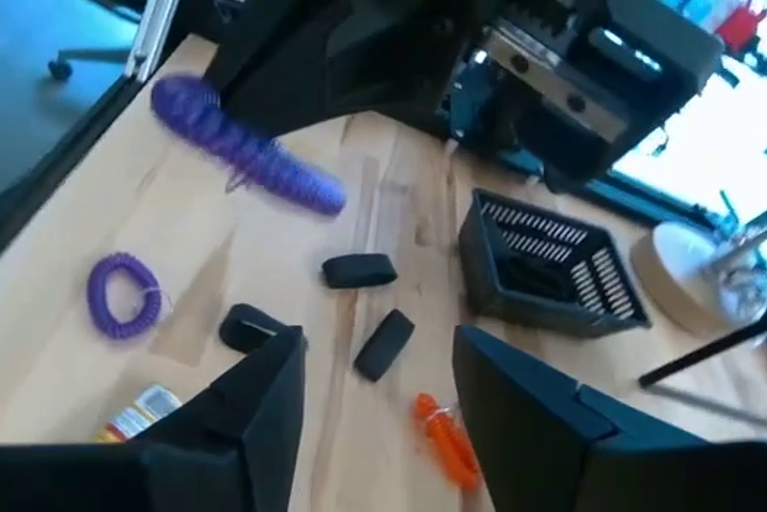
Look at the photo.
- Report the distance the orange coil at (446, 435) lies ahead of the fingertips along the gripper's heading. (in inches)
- about 6.1 inches
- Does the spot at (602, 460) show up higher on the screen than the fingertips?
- no
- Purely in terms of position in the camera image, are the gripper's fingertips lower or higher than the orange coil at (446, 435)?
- higher
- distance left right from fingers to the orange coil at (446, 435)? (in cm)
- 5.7 centimetres to the right
